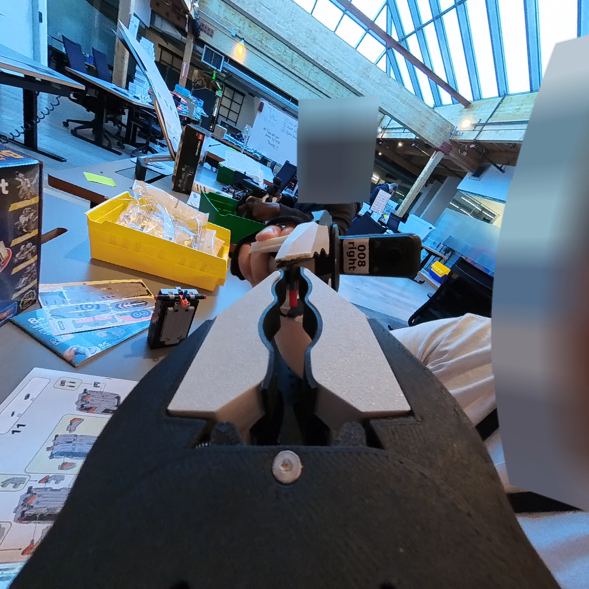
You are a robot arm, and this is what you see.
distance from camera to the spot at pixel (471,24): 457.0 centimeters.
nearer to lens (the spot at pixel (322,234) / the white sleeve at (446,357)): The spot at pixel (322,234).
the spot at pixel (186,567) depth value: 3.9 centimeters.
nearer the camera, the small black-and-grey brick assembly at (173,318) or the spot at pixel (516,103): The small black-and-grey brick assembly at (173,318).
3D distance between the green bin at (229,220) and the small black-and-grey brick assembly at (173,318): 53.0 centimeters.
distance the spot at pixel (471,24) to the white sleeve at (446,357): 726.8 centimeters.
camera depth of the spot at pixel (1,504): 21.9 centimeters.
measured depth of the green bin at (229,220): 84.0 centimeters.
